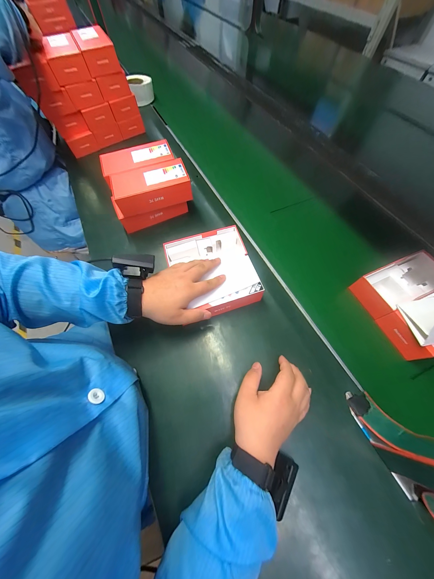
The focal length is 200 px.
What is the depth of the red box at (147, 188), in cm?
50.9
